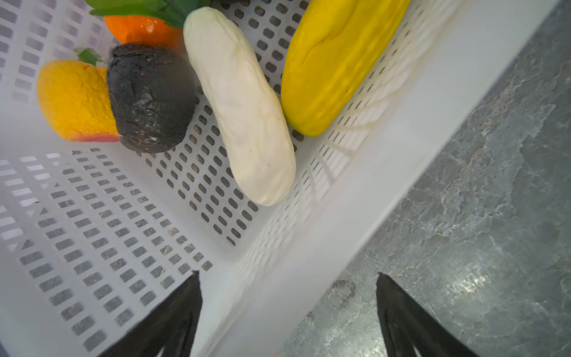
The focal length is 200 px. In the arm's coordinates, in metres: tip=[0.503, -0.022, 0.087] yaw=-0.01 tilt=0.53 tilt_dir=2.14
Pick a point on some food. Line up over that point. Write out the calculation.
Food: at (241, 95)
Where the gripper would land: (286, 285)
Offset right in the picture ≈ -0.031 m
Offset up in the picture ≈ 0.090 m
Picture right, in the arm's axes = (cos(yaw), sin(yaw)) = (cos(-0.01), sin(-0.01)) = (1.000, -0.010)
Picture up, in the arm's axes = (-sin(yaw), cos(yaw)) = (0.010, 1.000)
Move = offset right · picture right + offset up · picture up = -0.031 · (1.000, -0.010) + 0.090 · (0.010, 1.000) = (-0.030, 0.090) m
New position = tip + move = (0.503, -0.022) + (-0.030, 0.090) = (0.473, 0.068) m
Distance to move = √((-0.030)² + 0.090²) = 0.095 m
Already lined up (within 0.02 m)? 0.095 ≥ 0.02, so no
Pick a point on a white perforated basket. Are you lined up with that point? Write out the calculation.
White perforated basket: at (114, 220)
Where the gripper would land: (286, 285)
Offset right in the picture ≈ -0.150 m
Offset up in the picture ≈ 0.013 m
Picture right, in the arm's axes = (cos(yaw), sin(yaw)) = (cos(-0.01), sin(-0.01)) = (1.000, -0.010)
Picture up, in the arm's axes = (-sin(yaw), cos(yaw)) = (0.010, 1.000)
Move = offset right · picture right + offset up · picture up = -0.150 · (1.000, -0.010) + 0.013 · (0.010, 1.000) = (-0.150, 0.014) m
New position = tip + move = (0.503, -0.022) + (-0.150, 0.014) = (0.353, -0.008) m
Distance to move = √((-0.150)² + 0.014²) = 0.151 m
Lined up (within 0.02 m)? 0.151 ≥ 0.02, so no
